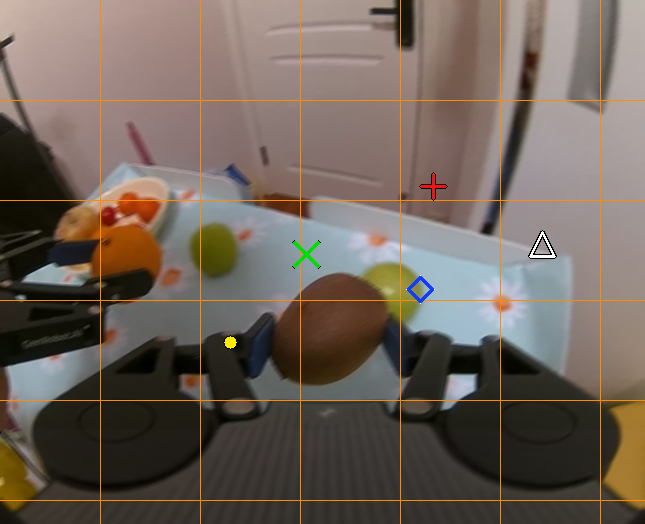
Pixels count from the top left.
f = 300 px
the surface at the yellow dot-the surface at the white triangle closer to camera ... surface at the yellow dot
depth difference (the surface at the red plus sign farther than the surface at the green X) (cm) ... 90
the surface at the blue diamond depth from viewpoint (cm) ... 23
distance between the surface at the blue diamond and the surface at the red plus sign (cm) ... 109
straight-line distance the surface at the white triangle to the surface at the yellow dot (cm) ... 37
